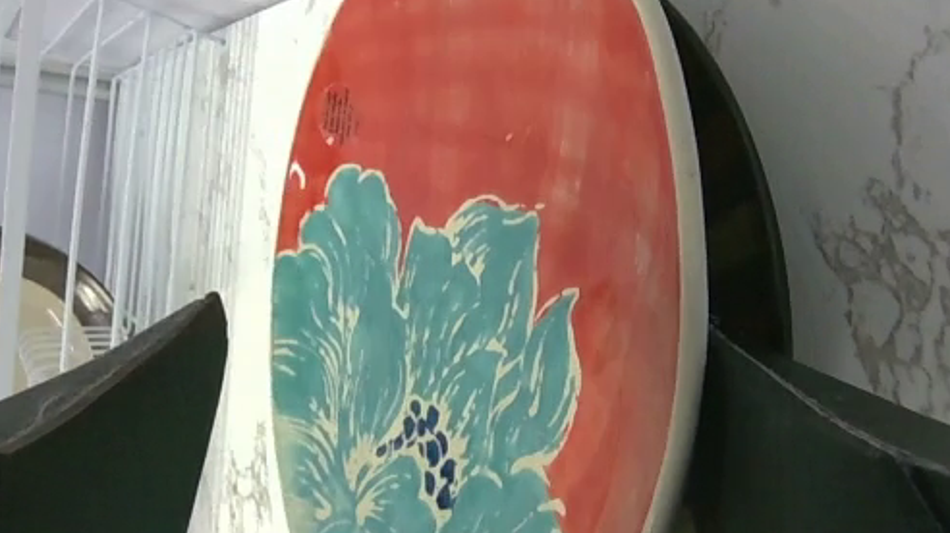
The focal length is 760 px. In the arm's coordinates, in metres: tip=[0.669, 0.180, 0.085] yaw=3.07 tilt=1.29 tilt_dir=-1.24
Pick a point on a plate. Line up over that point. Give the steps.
Plate: at (483, 346)
Spot straight below the gripper: (652, 328)
Gap right in the picture: about -0.029 m
Gap up in the picture: about -0.004 m
Picture right, in the arm's axes = (cos(yaw), sin(yaw)) = (cos(3.07), sin(3.07)) = (-0.997, 0.072)
Picture up, in the arm's axes = (-sin(yaw), cos(yaw)) = (-0.072, -0.997)
Move = gap right * picture right + gap up * picture up = -0.029 * (-0.997, 0.072) + (-0.004) * (-0.072, -0.997) = (0.029, 0.002) m
Target = tip + move = (0.669, 0.180) + (0.029, 0.002) = (0.698, 0.182) m
Distance to move = sqrt(0.029^2 + 0.002^2) = 0.029 m
Lined up already (within 0.02 m)? 0.029 >= 0.02, so no
